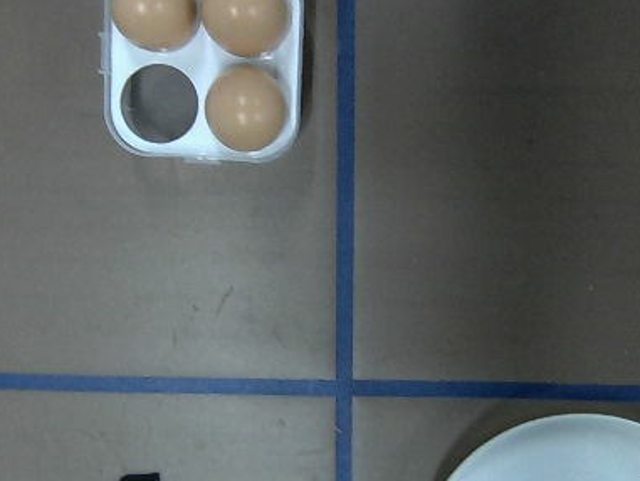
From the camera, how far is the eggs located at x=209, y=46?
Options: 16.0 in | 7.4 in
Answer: 16.0 in
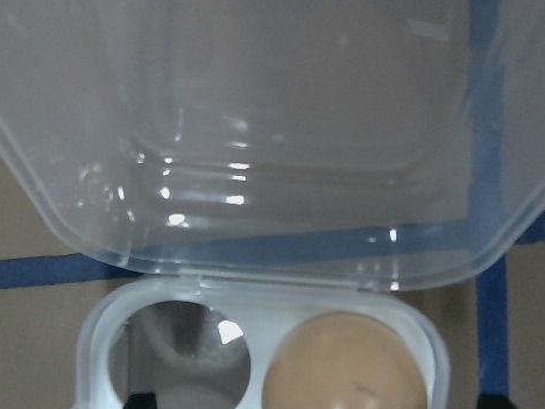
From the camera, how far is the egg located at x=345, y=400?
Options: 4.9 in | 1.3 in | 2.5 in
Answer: 4.9 in
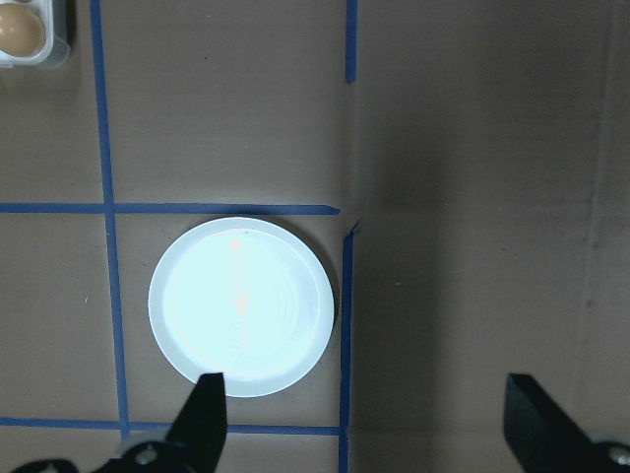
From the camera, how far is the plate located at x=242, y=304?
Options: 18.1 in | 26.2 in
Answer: 18.1 in
